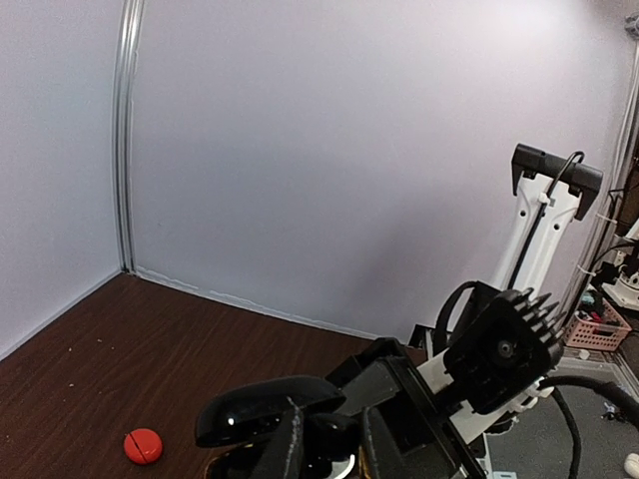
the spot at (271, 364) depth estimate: 53 cm.
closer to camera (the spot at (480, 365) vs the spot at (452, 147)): The spot at (480, 365).
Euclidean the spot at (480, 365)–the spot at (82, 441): 47 cm.
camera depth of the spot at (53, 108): 44 cm.
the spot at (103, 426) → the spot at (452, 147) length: 70 cm.
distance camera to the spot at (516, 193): 30 cm.
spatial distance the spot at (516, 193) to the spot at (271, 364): 44 cm.
